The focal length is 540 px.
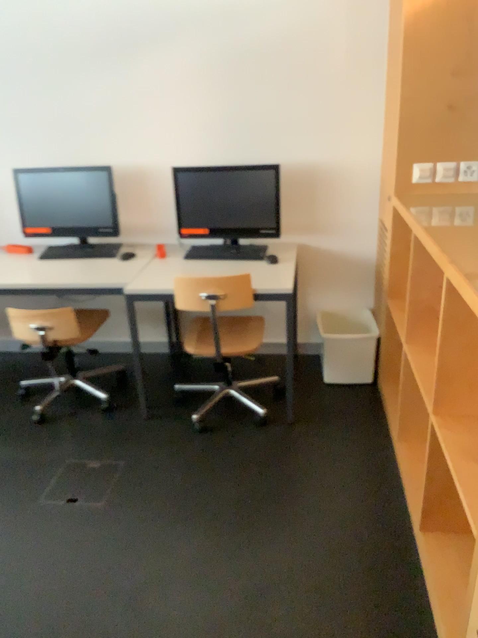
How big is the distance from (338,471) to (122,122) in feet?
7.22

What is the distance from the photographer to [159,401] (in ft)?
9.71

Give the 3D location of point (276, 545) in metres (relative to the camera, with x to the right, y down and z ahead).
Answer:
(0.14, 0.86, 1.97)

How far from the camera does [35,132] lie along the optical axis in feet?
10.3

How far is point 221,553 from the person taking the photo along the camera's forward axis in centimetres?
195

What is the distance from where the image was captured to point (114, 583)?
186 centimetres

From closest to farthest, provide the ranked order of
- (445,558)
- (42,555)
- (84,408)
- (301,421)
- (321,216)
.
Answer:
1. (445,558)
2. (42,555)
3. (301,421)
4. (84,408)
5. (321,216)

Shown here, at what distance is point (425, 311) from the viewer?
6.91 feet

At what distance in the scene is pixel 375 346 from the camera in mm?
3012

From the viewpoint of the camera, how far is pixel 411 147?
2428 millimetres

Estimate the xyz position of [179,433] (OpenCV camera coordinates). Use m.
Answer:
(-0.29, 0.60, 2.68)

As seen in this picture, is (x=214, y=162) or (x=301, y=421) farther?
(x=214, y=162)

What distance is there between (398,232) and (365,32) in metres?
1.05

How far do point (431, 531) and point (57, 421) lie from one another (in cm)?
189

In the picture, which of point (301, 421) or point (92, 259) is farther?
point (92, 259)

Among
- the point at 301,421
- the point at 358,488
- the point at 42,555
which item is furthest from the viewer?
the point at 301,421

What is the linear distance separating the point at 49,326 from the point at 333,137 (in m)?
1.83

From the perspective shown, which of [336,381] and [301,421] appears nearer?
[301,421]

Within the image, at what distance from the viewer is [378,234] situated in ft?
9.44

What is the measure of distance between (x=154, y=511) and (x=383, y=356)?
1.49 metres

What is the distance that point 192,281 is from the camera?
2484mm

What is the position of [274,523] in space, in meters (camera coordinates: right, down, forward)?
(0.14, 0.81, 2.07)

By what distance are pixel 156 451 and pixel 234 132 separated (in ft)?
5.80
